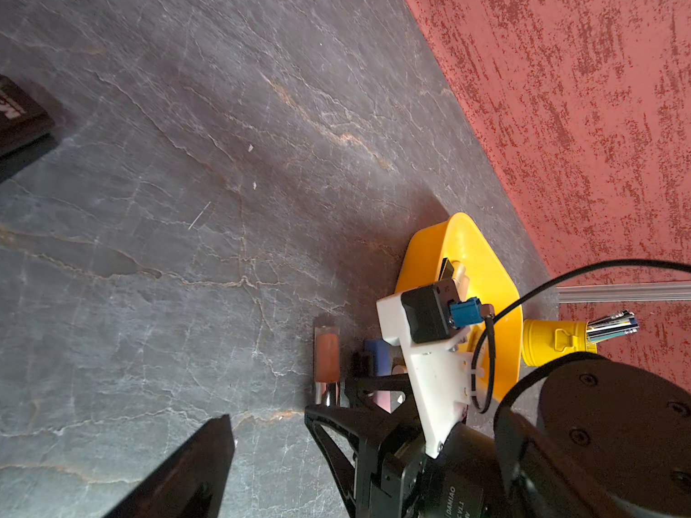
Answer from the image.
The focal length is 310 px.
**Question:** Estimate the real-world distance between pixel x=9, y=109 and pixel x=660, y=491. In inches, please.
**Answer:** around 11.3 inches

**Question:** In terms of distance to the camera, which is greater: pixel x=9, y=109 or pixel x=660, y=491?
**Answer:** pixel x=9, y=109

**Question:** For this image, is the camera closer to pixel x=266, y=156 or not, when compared with pixel x=75, y=392? (Y/N)
**Answer:** N

